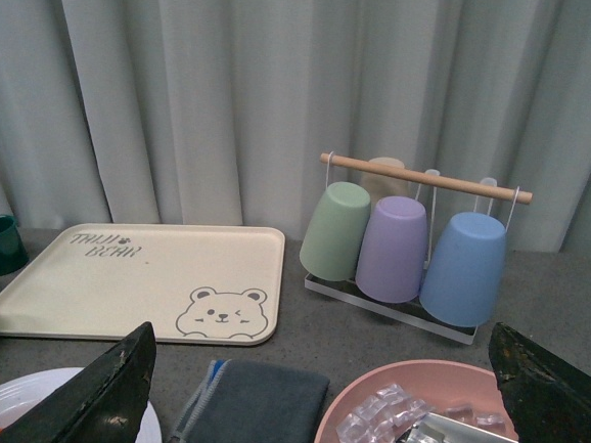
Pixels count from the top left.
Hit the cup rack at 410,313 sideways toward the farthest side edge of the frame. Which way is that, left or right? Left.
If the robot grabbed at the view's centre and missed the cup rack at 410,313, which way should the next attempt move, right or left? Right.
